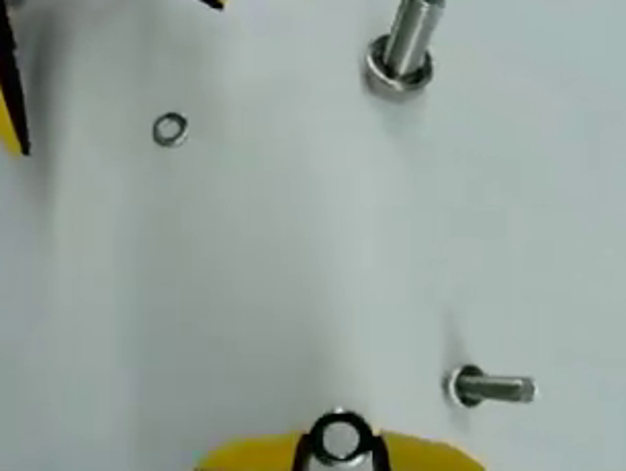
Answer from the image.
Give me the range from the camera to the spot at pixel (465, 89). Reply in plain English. Along the camera's viewing axis, the spot at pixel (465, 89) is 23 cm out.
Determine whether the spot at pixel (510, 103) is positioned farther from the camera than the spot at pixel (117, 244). Yep
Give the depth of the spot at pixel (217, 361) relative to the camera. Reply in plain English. Measured from the camera, the spot at pixel (217, 361) is 18 cm away.
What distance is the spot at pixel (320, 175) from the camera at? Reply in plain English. The camera is separated from the spot at pixel (320, 175) by 21 cm.
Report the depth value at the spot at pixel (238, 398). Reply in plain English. From the viewpoint of this photo, the spot at pixel (238, 398) is 17 cm away.
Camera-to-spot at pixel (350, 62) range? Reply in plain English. In camera coordinates, the spot at pixel (350, 62) has a depth of 23 cm.
